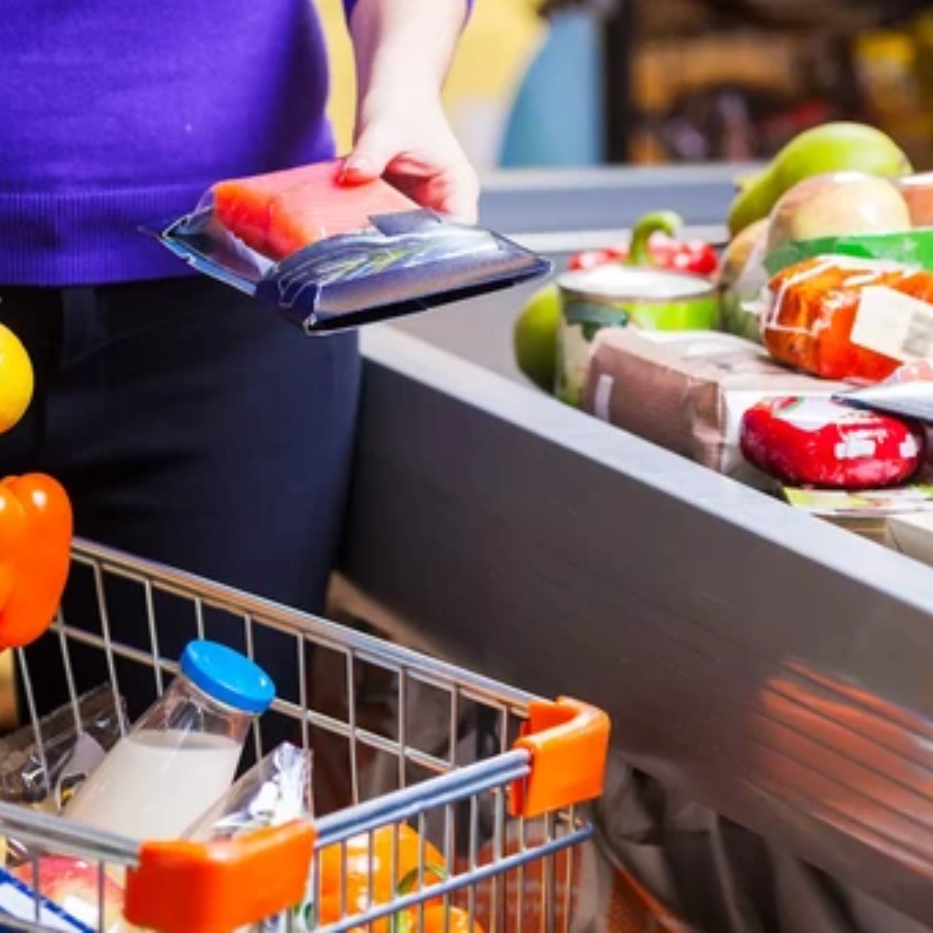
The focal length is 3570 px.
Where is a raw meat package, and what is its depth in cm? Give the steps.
Position in the image: (339, 249)
Endpoints: (158, 229), (546, 273)
Size in pixels = √((546 − 158)² + (273 − 229)²) = 390 px
Actual size ≈ 18.8 cm
Depth = focal length × actual size / size in pixels = 3570 × 18.8 / 390 = 172.1 cm
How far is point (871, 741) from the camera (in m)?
1.648
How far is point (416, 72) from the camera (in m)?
1.892
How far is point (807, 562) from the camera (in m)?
1.673
